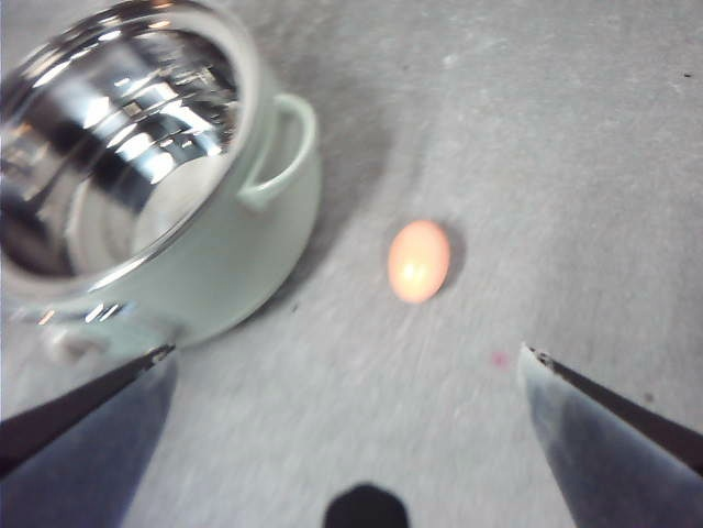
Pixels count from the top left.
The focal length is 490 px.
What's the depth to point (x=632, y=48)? 0.394 metres from the camera.
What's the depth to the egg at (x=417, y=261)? 0.339 metres from the camera.
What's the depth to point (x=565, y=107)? 0.390 metres from the camera.
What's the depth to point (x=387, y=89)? 0.448 metres from the camera.
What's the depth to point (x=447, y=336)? 0.349 metres from the camera.
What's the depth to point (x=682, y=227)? 0.332 metres from the camera.
